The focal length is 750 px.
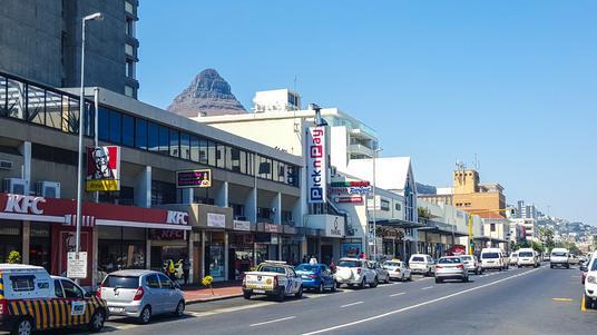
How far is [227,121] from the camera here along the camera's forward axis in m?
77.5

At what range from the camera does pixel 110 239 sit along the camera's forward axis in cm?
3692

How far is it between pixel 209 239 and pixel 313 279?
9.12 metres

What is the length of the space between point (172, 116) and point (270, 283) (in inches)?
511

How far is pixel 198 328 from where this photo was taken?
69.2ft

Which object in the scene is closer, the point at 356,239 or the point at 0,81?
the point at 0,81

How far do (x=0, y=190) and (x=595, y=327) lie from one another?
23245 millimetres

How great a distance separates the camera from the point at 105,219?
33.8m

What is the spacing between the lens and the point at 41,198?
29.6 metres

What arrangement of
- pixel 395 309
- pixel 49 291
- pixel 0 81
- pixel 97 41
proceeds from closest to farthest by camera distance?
pixel 49 291
pixel 395 309
pixel 0 81
pixel 97 41

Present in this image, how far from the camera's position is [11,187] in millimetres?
30744

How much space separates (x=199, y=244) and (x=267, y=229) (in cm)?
660

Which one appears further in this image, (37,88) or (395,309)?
(37,88)

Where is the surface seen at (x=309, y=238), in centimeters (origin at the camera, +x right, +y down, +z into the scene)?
(92, 601, 6299)

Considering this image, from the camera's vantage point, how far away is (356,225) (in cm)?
7360

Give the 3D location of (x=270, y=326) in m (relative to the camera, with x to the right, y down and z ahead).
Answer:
(-0.78, 4.41, 20.73)

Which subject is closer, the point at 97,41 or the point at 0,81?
the point at 0,81

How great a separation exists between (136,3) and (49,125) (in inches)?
1319

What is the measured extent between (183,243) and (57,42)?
1977 centimetres

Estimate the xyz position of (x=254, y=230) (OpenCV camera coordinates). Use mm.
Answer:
(-2804, 4102, 48434)

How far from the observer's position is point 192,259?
43.2 m

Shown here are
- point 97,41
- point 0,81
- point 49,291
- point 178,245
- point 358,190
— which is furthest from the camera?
point 358,190

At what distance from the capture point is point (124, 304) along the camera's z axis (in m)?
23.4
